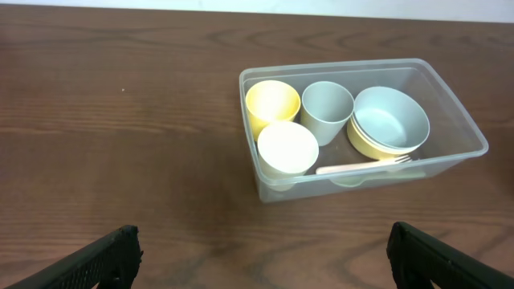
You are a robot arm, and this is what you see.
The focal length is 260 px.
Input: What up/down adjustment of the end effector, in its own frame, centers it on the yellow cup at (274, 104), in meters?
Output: down 0.051 meters
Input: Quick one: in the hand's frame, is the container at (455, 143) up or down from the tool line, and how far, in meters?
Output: down 0.092 meters
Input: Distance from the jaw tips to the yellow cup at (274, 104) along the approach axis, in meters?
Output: 0.324 meters
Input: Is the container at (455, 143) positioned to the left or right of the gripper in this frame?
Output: right
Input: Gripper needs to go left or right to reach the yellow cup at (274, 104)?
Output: right
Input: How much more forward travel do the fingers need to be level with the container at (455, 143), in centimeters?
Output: 27.1 centimeters
